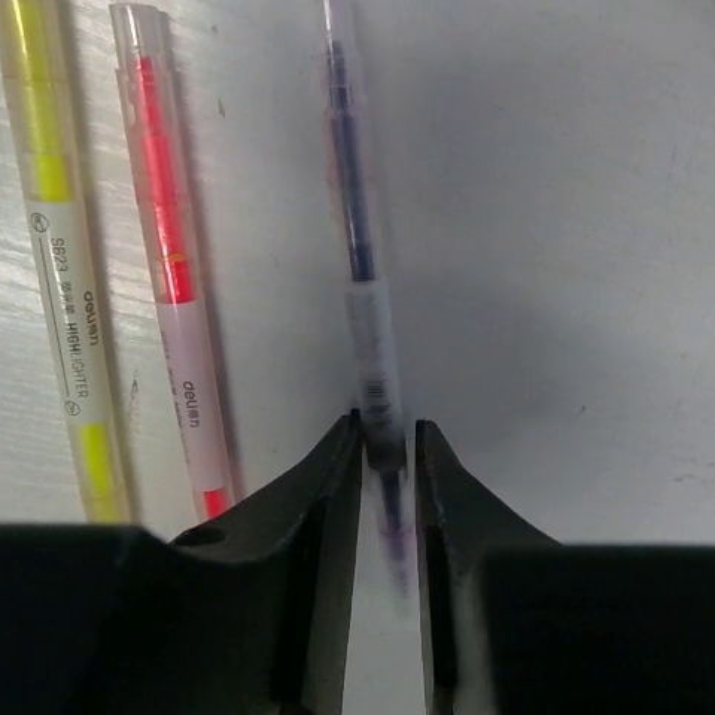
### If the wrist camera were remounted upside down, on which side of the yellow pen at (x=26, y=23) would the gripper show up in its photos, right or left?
left

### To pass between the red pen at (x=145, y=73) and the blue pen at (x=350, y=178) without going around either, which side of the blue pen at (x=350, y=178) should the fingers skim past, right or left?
left

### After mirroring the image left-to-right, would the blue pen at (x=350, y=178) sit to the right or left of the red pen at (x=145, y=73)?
left

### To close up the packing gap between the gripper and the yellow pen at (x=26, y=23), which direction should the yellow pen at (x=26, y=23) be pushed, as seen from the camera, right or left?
right

